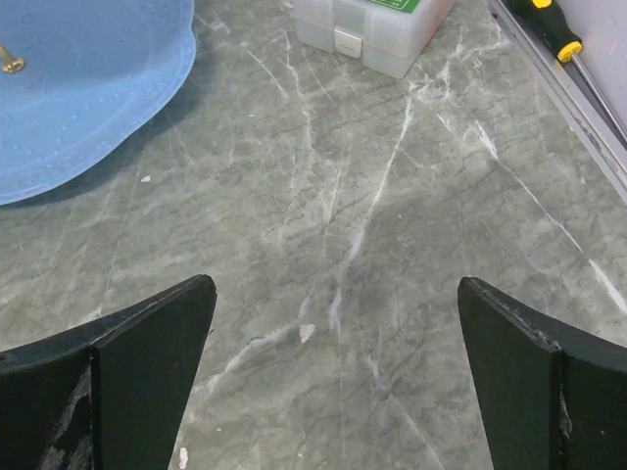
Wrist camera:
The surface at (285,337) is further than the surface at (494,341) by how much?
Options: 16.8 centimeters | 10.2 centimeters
10.2 centimeters
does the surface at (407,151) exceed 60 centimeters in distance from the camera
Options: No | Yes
No
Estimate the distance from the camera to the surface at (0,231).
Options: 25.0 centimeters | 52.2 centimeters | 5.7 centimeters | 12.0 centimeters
25.0 centimeters
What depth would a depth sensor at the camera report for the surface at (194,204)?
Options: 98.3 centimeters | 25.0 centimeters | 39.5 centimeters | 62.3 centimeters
25.0 centimeters
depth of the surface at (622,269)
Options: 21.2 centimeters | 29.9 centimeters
21.2 centimeters
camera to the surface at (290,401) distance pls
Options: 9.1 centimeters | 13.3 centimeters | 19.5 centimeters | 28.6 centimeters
19.5 centimeters
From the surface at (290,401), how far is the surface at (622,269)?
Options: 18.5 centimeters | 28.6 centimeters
18.5 centimeters
